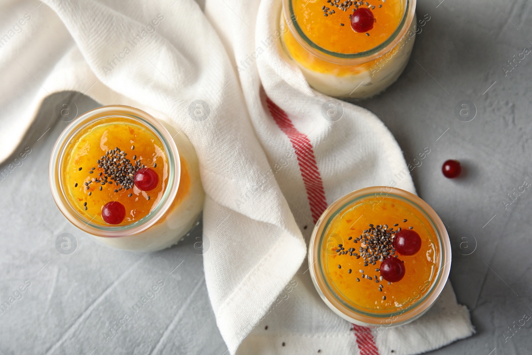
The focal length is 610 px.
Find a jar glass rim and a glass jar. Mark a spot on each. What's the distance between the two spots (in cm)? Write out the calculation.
Jar glass rim: pixel (398, 312), depth: about 33.6 cm
Glass jar: pixel (172, 198), depth: about 33.2 cm
Offset across the image: about 14.0 cm
Depth offset = 33.6 - 33.2 = 0.4 cm
Straight-line distance = sqrt(offset across the image^2 + depth offset^2) = sqrt(14.0^2 + 0.4^2) = 14.0 cm
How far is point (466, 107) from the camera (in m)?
0.389
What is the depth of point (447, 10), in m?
0.389
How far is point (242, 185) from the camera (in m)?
0.359
